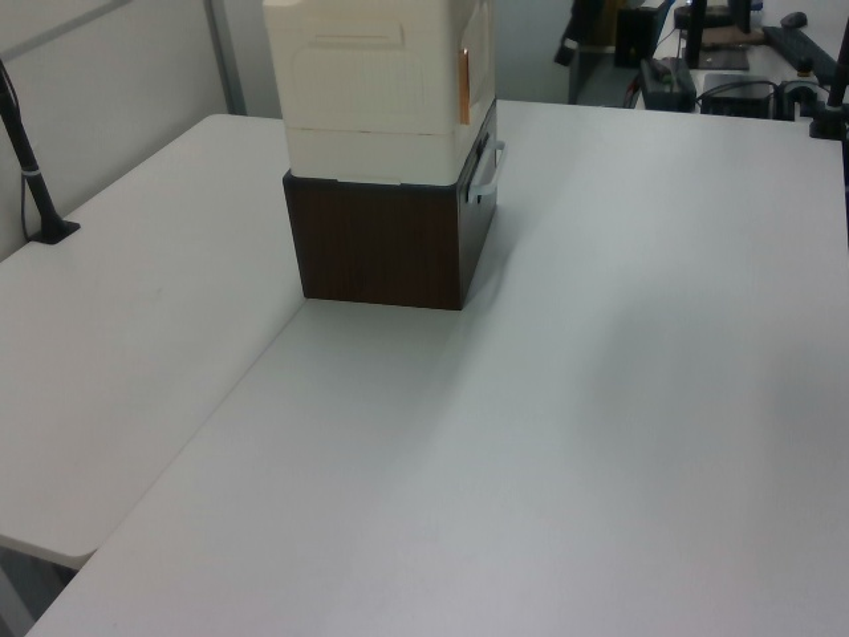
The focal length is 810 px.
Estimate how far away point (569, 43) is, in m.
1.02
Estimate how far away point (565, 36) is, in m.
1.02
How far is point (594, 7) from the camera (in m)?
0.97
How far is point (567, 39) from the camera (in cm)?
101.8
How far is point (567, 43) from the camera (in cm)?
102.1
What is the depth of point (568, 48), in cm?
102.4
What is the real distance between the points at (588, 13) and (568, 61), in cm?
7.7
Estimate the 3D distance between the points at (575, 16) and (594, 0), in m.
0.03
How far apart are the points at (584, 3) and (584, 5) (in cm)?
0.3
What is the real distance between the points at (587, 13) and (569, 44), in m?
0.05
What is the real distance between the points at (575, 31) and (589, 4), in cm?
3.7
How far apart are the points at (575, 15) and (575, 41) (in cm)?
4.3
